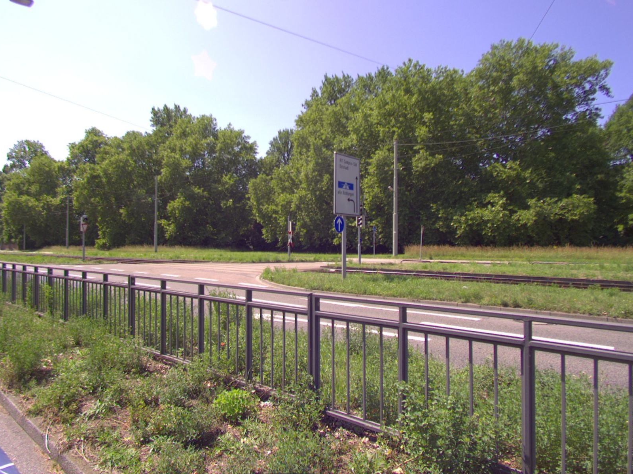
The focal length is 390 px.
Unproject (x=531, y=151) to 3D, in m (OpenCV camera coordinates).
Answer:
(21.49, -8.36, 41.46)

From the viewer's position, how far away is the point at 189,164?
64127 millimetres

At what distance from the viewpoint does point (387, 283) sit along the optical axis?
12657mm

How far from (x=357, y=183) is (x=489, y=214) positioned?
27252 millimetres

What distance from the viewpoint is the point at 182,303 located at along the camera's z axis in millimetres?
9945

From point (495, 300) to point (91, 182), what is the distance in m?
68.4

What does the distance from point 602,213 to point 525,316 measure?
40.9 metres

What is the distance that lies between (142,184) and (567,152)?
195 feet

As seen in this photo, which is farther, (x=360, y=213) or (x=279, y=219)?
(x=279, y=219)

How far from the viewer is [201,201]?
62.5 m

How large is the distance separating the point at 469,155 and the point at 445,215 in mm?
8220

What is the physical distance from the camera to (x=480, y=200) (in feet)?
137

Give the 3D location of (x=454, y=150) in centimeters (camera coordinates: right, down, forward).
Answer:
(1705, -1045, 5049)

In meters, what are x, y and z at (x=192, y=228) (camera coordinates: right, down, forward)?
(-20.58, -1.32, 63.76)

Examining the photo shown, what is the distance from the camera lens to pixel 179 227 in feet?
203

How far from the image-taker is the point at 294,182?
184ft

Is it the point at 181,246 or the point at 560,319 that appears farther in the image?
the point at 181,246

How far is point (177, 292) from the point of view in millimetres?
12484

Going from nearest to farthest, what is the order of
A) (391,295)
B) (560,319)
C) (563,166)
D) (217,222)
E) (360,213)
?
(560,319), (391,295), (360,213), (563,166), (217,222)

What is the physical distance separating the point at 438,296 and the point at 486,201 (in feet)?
107

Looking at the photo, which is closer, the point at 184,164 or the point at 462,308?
the point at 462,308

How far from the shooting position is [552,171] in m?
43.0

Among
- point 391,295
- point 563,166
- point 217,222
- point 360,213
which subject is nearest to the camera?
point 391,295
